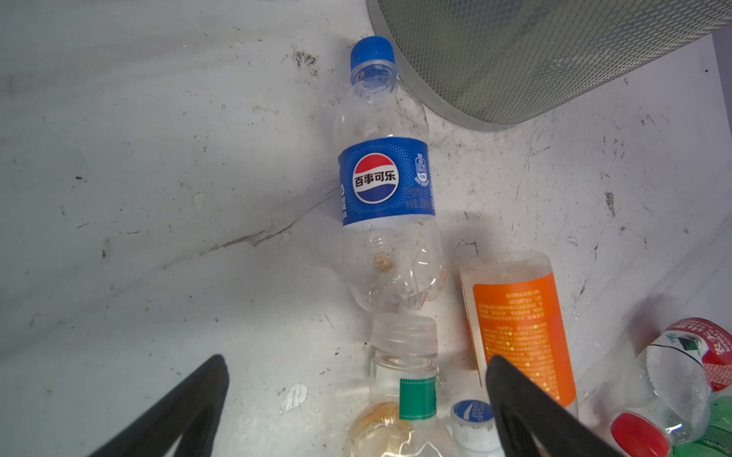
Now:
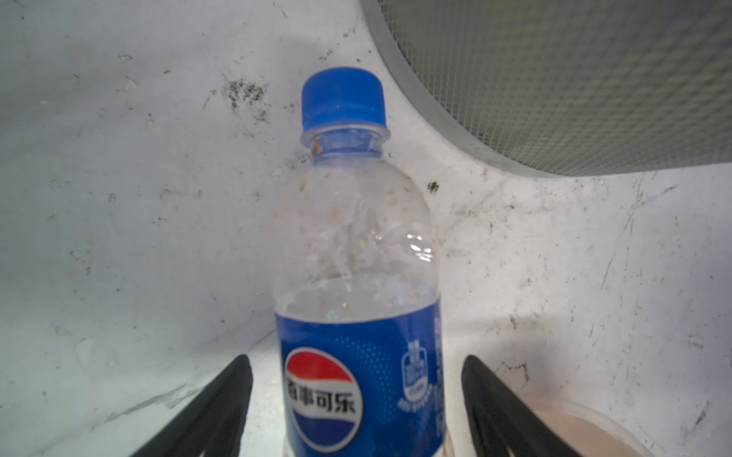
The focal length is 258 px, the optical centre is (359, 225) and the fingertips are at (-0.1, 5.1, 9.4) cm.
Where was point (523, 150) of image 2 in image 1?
[463, 99]
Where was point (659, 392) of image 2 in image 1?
[556, 270]
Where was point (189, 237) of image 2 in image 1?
[270, 137]
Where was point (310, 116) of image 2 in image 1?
[359, 60]
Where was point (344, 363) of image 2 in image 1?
[388, 156]
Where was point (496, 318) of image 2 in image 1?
[456, 211]
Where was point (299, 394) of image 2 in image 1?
[364, 180]
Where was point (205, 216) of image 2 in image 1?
[280, 126]
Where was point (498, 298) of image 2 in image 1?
[456, 199]
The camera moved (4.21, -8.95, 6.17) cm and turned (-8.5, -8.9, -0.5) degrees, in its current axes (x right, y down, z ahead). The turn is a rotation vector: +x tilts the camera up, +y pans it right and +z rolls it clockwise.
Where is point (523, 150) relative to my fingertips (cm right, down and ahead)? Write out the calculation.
Match in image 1: (463, 99)
Lens distortion: small, but non-square pixels can throw off triangulation
Estimated depth ≈ 11.2 cm
Right of the camera ≈ 7.2 cm
Down from the camera ≈ -3.0 cm
Offset = (right, down, depth) - fingertips = (7.2, -3.0, 11.2) - (-0.1, 5.1, 9.4) = (7.3, -8.1, 1.8) cm
Between the fingers? no
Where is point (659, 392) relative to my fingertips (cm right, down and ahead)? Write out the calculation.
Match in image 1: (556, 270)
Lens distortion: small
Corrected for the turn = (556, 270) rotated by (8.5, 8.9, 0.5) degrees = (624, 237)
Shift in y = 237 - 392 = -155 px
Pixels from centre = 237 - 225 = 12 px
Depth = (focal length × move down - pixels from centre × move ahead) / shift = (258 × (-8.95) - 12 × 6.17) / (-155) = (-2309.1 - 74.04) / (-155) = -2383.14 / (-155) = 15.4 cm
Right of the camera ≈ 18.0 cm
Down from the camera ≈ 9.3 cm
Offset = (right, down, depth) - fingertips = (18.0, 9.3, 15.4) - (-0.1, 5.1, 9.4) = (18.1, 4.2, 6.0) cm
Between the fingers? no
